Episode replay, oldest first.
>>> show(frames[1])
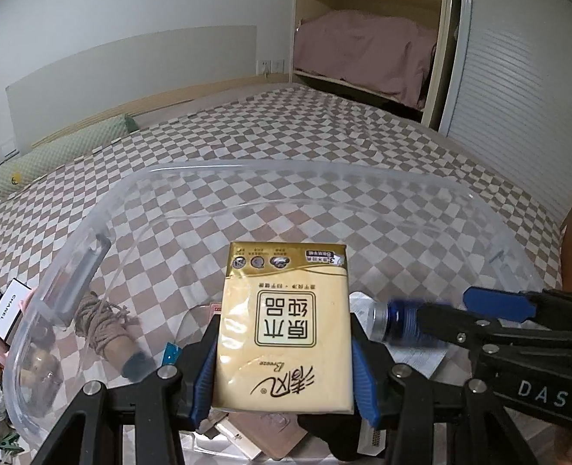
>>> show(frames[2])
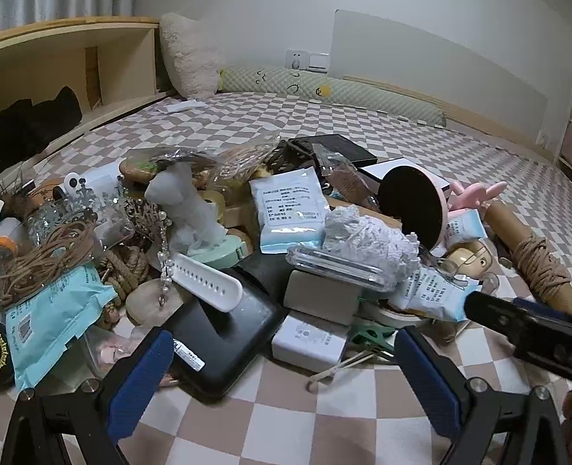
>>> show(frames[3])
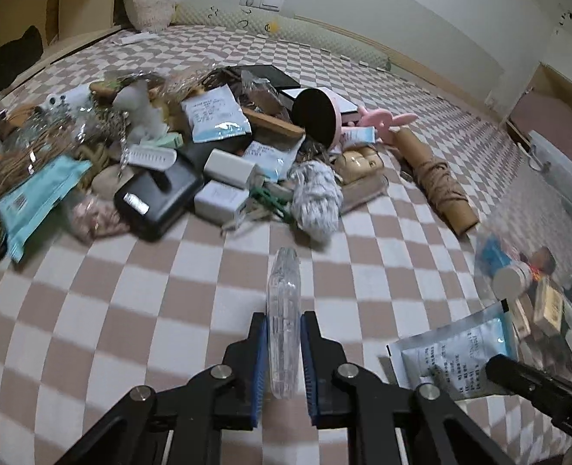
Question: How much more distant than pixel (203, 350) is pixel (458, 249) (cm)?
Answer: About 15.0 centimetres.

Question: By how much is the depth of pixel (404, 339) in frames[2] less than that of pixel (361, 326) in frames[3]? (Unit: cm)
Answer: 10.5 centimetres.

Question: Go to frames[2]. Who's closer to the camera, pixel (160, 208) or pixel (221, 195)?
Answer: Pixel (160, 208).

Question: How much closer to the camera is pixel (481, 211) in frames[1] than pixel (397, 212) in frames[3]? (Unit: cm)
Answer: 10.3 centimetres.

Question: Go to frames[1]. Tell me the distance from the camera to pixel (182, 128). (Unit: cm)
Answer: About 83.7 centimetres.

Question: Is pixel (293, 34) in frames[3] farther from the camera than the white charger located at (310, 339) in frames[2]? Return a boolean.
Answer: True

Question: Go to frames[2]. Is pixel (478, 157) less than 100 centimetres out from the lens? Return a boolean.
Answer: True

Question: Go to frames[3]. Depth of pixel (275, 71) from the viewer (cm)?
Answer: About 42.6 centimetres.

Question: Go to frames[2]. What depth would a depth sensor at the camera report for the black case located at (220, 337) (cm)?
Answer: About 14.7 centimetres.

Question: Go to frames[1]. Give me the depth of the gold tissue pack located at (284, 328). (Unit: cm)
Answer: About 9.2 centimetres.

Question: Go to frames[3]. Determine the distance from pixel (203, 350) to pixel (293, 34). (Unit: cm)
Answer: About 105.1 centimetres.

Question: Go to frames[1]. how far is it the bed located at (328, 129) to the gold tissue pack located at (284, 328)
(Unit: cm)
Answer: About 83.3 centimetres.

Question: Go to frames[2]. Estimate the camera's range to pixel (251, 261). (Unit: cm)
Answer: About 19.1 centimetres.

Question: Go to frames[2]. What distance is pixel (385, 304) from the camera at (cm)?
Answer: About 20.1 centimetres.

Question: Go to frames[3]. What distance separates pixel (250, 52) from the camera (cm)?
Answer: About 62.7 centimetres.

